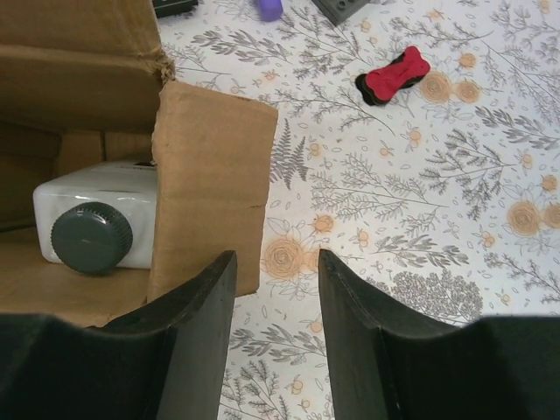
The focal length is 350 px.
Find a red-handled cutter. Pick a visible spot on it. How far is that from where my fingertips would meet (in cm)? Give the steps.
Where the fingertips would meet: pixel (277, 258), depth: about 14.9 cm
Red-handled cutter: pixel (380, 85), depth: about 36.9 cm
Forward = object depth - fingertip depth = 36.9 - 14.9 = 22.0 cm
Right of the fingertips: about 10.9 cm
Down from the fingertips: about -15.8 cm
Distance = sqrt(forward^2 + right^2 + down^2) = sqrt(22.0^2 + 10.9^2 + (-15.8)^2) = 29.2 cm
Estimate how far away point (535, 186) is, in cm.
39.4
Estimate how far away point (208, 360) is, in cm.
9.4
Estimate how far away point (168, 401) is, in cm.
6.6
